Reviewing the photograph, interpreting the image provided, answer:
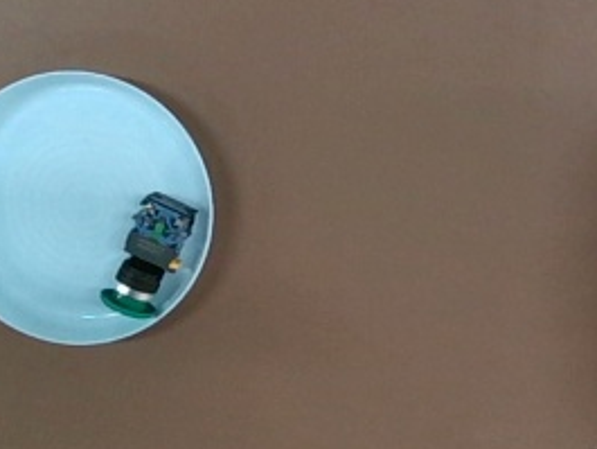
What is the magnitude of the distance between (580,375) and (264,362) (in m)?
0.219

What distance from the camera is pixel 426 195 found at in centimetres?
59.0

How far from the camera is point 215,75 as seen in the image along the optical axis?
1.939 ft

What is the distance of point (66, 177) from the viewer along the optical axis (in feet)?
2.018

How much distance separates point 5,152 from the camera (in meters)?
0.616

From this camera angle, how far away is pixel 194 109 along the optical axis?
23.50 inches

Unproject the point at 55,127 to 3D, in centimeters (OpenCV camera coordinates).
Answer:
(-16.4, -6.7, 60.9)

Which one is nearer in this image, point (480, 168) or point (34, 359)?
point (480, 168)

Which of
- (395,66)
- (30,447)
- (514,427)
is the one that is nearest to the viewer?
(395,66)

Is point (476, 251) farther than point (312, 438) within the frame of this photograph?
No

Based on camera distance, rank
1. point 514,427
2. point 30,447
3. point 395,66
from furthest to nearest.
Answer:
point 30,447
point 514,427
point 395,66

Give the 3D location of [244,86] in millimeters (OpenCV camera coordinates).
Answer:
(-36, -93, 590)

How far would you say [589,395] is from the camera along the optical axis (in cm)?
60.4

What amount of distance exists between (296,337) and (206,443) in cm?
10.1

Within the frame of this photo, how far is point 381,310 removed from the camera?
609 millimetres

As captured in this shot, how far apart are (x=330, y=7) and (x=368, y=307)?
0.676ft

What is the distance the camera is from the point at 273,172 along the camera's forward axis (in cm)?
59.9

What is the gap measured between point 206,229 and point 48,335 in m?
0.128

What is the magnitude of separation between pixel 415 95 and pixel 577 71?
110 millimetres

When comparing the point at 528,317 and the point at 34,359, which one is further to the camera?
the point at 34,359

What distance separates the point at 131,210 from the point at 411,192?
19.1cm

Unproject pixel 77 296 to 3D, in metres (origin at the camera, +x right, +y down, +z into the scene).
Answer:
(-0.151, 0.048, 0.629)

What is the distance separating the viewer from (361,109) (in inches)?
22.99
